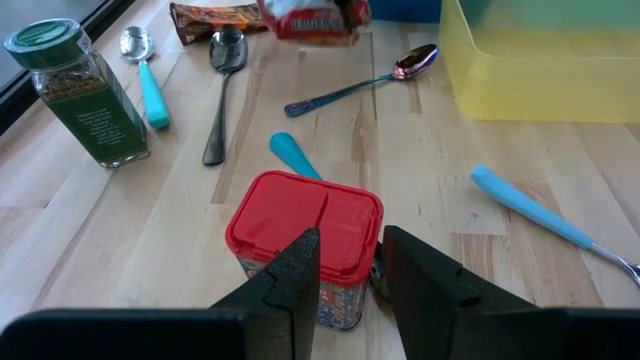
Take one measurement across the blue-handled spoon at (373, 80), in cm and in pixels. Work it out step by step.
Real span ≈ 16.5 cm
Edges: (292, 116), (437, 53)
Span in pixels = √((437 − 292)² + (116 − 53)²) = 158 px
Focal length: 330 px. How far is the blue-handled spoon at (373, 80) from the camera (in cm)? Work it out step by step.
Distance = focal length × real span ÷ span in pixels = 330 × 16.5 ÷ 158 = 34.5 cm
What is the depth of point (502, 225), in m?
0.229
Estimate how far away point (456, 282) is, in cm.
6.7
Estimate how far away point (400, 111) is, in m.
0.309
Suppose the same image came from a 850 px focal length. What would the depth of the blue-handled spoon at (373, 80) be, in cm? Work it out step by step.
Distance = focal length × real span ÷ span in pixels = 850 × 16.5 ÷ 158 = 88.8 cm
